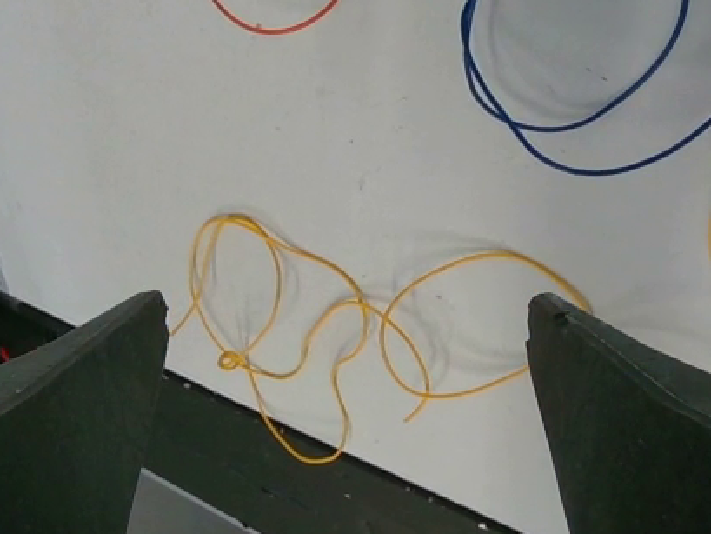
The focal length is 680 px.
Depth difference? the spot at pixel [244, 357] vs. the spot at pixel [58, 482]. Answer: 32.0 centimetres
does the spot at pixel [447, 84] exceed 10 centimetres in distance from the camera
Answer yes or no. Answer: yes
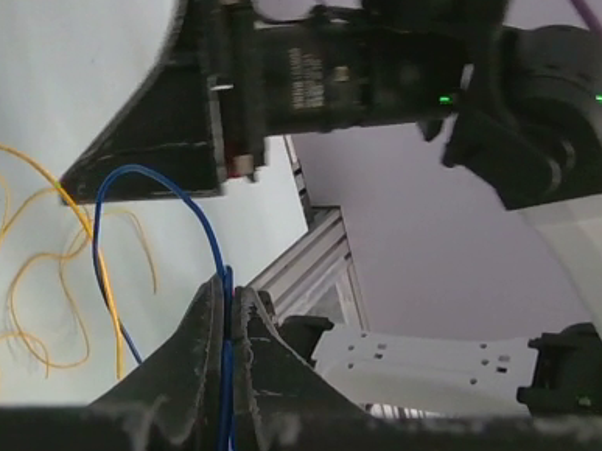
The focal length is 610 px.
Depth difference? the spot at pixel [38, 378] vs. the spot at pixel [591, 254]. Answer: 15.4 centimetres
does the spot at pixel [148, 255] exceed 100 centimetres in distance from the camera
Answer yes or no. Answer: no
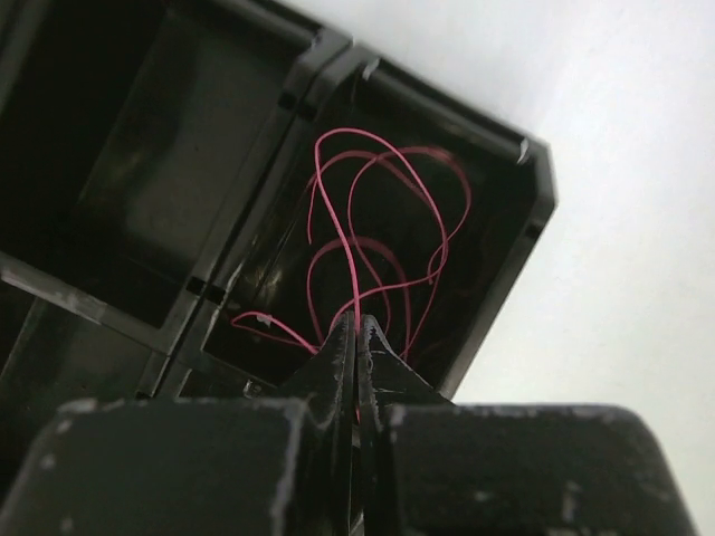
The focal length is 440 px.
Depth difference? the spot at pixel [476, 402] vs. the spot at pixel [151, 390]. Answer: 8.6 centimetres
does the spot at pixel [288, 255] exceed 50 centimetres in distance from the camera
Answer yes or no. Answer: no
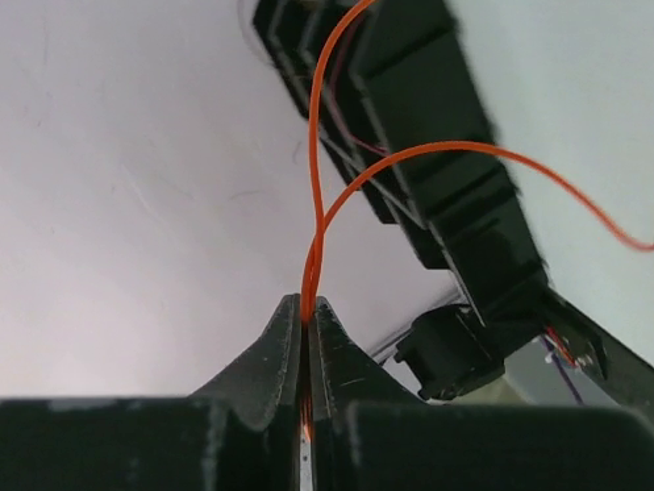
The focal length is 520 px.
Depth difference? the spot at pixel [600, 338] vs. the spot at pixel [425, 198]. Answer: 6.7 centimetres
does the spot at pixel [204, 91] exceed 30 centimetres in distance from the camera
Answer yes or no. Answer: yes
